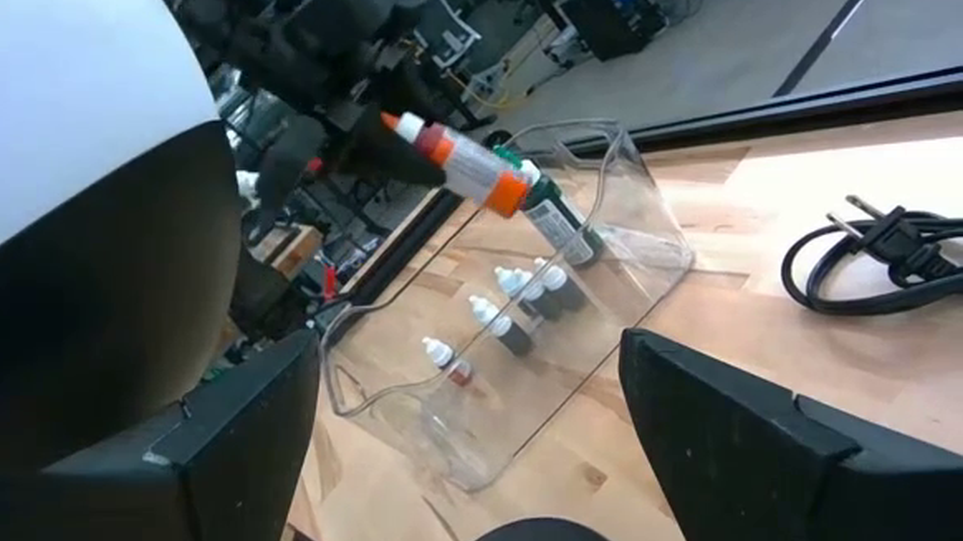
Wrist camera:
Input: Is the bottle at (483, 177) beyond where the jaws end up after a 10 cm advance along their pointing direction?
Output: yes
